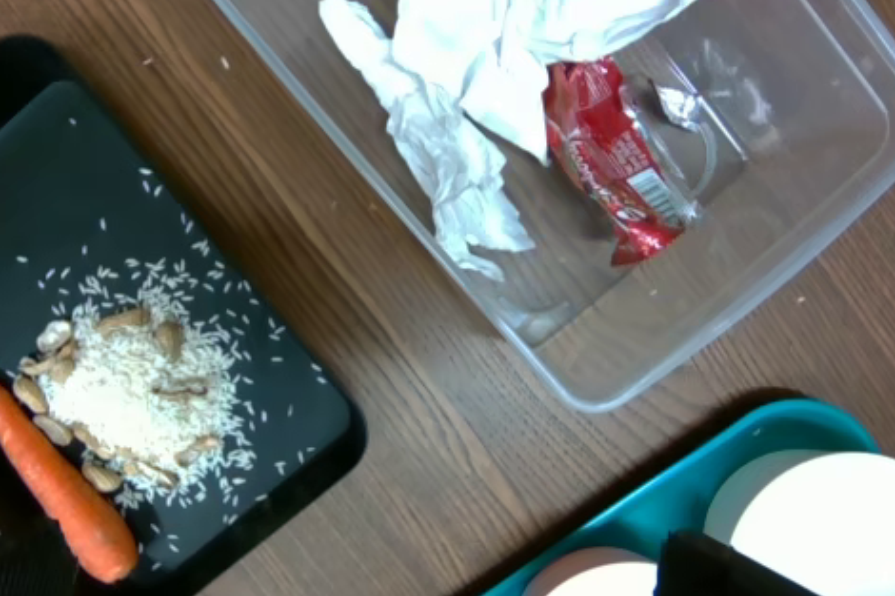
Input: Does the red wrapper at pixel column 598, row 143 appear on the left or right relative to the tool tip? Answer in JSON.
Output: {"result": "right"}
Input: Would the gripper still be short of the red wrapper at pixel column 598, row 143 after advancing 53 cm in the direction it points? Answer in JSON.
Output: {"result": false}
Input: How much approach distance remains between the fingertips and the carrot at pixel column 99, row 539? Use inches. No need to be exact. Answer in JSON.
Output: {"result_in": 7}
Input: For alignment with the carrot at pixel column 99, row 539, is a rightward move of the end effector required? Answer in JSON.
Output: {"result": false}
